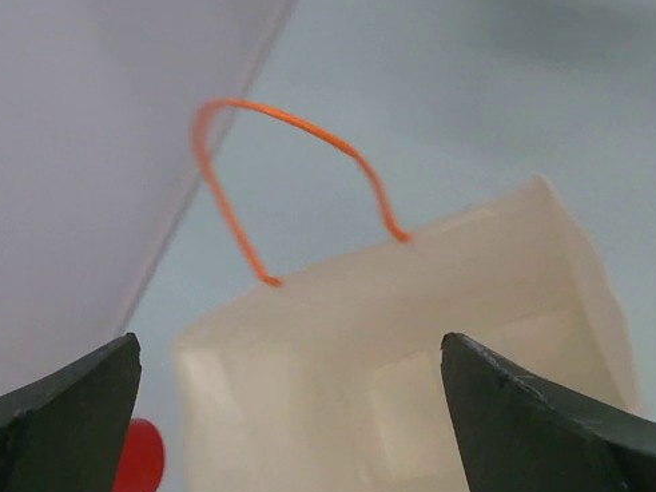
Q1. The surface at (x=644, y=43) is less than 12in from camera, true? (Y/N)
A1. N

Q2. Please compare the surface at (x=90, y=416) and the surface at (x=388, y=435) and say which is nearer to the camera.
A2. surface at (x=90, y=416)

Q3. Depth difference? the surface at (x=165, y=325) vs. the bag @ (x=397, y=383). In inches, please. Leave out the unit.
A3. 6.7

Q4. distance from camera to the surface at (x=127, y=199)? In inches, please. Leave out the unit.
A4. 27.2

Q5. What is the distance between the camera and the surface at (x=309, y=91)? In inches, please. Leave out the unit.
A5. 25.3

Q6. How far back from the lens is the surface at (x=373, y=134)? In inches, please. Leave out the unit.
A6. 22.8

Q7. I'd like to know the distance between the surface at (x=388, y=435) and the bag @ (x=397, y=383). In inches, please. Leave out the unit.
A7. 1.9

